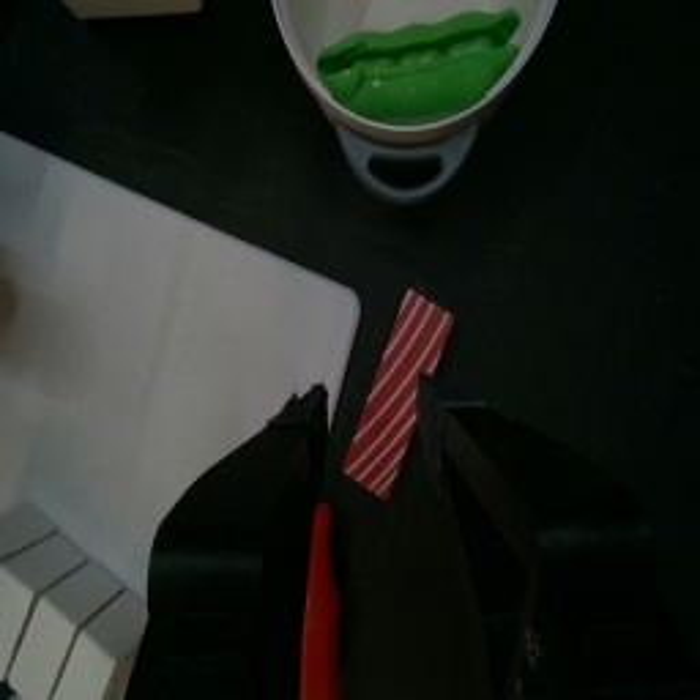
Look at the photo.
Input: For this image, determine the depth of the spot at (220, 206). Give it in inches.
Output: 9.9
Input: For this image, determine the depth of the spot at (140, 386). Give it in inches.
Output: 10.1
Input: For this image, determine the depth of the spot at (17, 496). Give it in inches.
Output: 10.8
Input: For this image, determine the depth of the spot at (332, 622). Give it in inches.
Output: 9.0
Input: For this image, determine the depth of the spot at (151, 124). Give it in inches.
Output: 10.2
Input: For this image, determine the depth of the spot at (39, 176). Give it in inches.
Output: 10.7
Input: what is distance of the spot at (102, 252) to the camera
Give it in inches.
Output: 10.3
